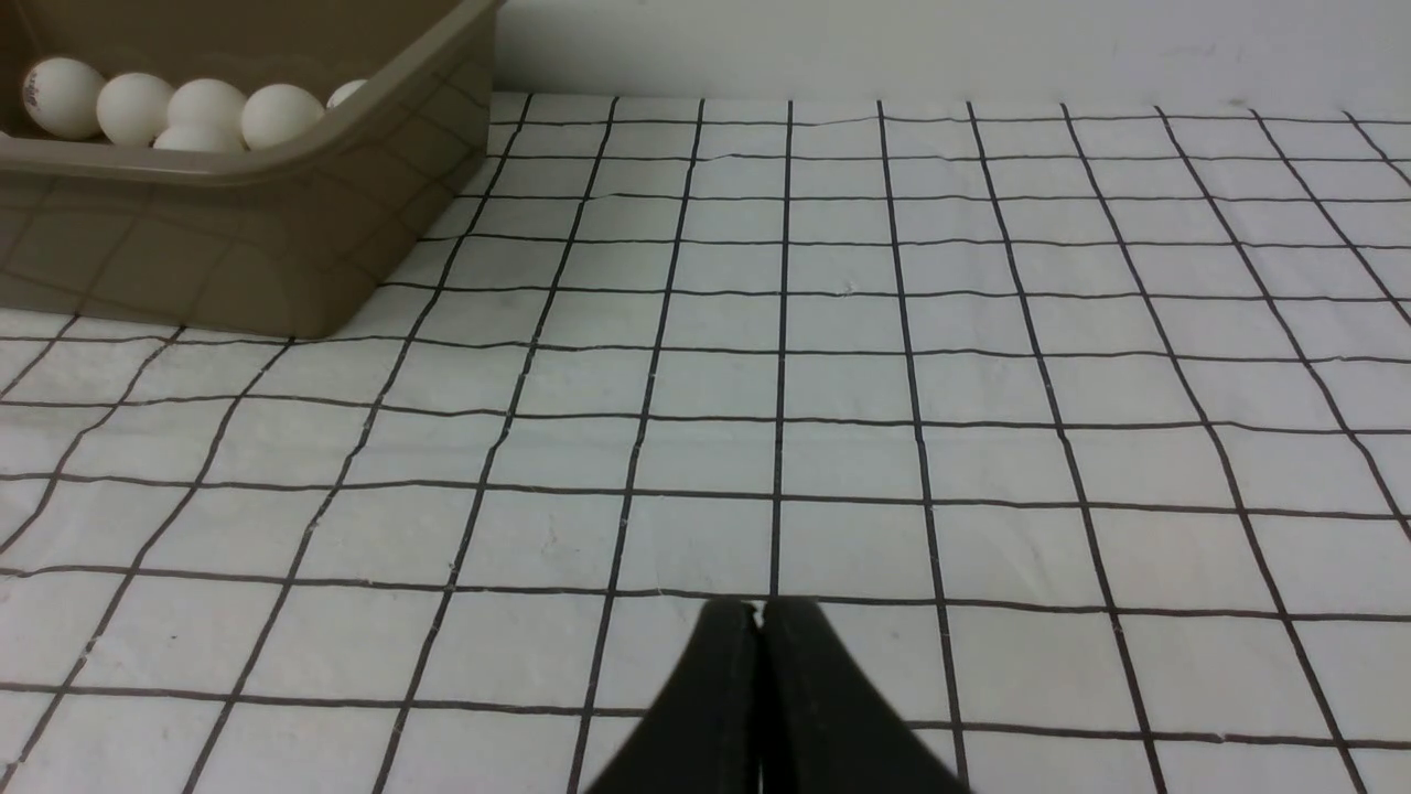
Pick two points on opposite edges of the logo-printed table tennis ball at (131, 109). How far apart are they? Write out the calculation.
Real size: about 3.3 cm
Edge pixels: (97, 102), (165, 116)
Size in the image = sqrt((165 - 97)^2 + (116 - 102)^2) = 69 px
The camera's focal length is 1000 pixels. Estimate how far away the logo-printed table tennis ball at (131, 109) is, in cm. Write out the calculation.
Depth = focal length * real size / size in the image = 1000 * 3.3 / 69 = 47.8 cm
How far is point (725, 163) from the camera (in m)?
0.495
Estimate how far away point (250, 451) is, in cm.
34.1
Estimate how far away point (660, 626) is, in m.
0.282
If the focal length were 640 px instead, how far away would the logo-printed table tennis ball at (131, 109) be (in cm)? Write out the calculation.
Depth = focal length * real size / size in the image = 640 * 3.3 / 69 = 30.6 cm
